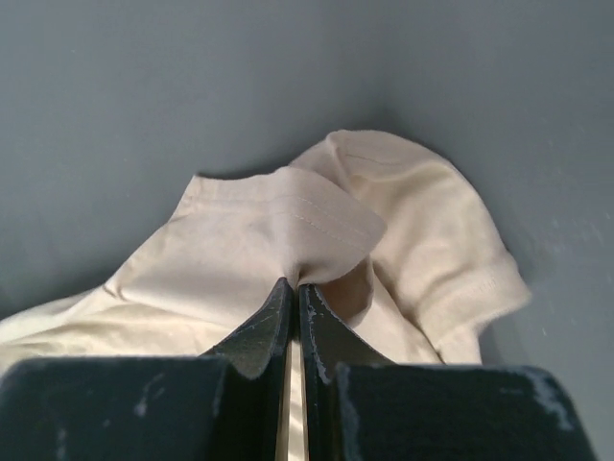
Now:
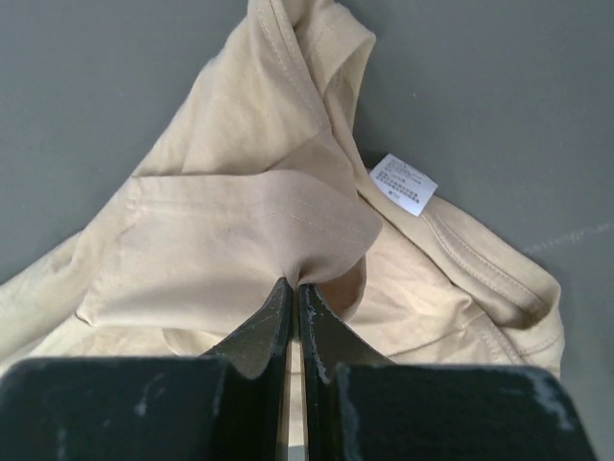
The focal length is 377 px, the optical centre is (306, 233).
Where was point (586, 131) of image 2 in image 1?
out of view
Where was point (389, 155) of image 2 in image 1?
hidden
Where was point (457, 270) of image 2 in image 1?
out of view
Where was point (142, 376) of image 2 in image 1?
on the gripper
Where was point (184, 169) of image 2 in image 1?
hidden
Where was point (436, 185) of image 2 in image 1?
hidden
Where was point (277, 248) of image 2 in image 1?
moved
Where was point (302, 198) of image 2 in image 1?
moved
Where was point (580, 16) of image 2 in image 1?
out of view
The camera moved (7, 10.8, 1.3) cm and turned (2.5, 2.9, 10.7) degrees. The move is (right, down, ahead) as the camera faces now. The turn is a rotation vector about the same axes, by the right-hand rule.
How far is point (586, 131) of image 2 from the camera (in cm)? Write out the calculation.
In image 1: out of view, so can't triangulate
Depth by eye ~ 17.0 cm
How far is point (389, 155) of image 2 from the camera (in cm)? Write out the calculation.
In image 1: hidden, so can't triangulate
Depth by eye ~ 19.8 cm
